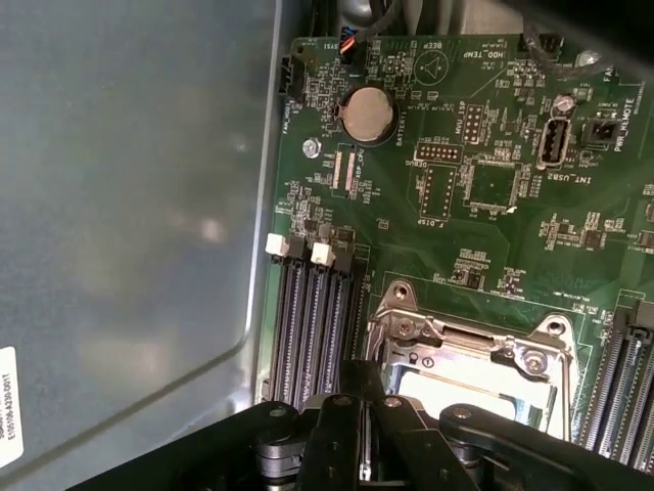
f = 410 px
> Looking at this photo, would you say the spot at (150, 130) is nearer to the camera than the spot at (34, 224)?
No.
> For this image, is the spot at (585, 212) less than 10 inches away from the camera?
Yes.
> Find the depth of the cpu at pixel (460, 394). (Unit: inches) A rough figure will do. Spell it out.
Six inches.
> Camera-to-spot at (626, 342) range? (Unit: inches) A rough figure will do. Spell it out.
Five inches.
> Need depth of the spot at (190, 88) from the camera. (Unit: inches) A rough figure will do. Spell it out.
Five inches.
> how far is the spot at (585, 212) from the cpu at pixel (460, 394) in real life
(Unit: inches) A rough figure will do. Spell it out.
Three inches.
